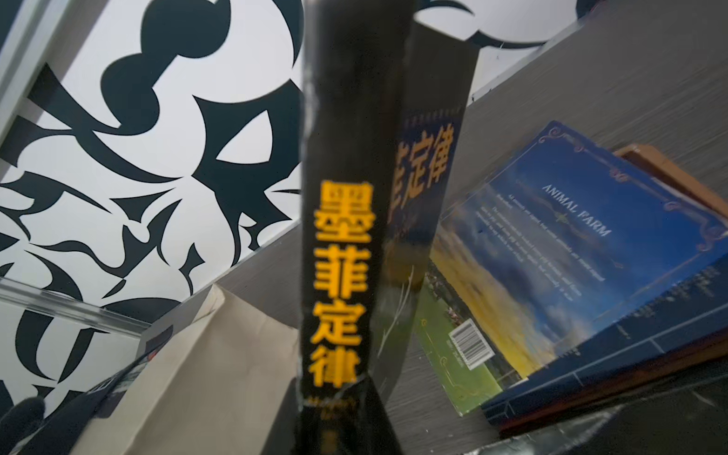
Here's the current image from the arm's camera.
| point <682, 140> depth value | 0.284 m |
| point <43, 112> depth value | 0.382 m |
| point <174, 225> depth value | 0.564 m |
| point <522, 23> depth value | 0.403 m |
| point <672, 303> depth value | 0.213 m |
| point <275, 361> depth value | 0.366 m |
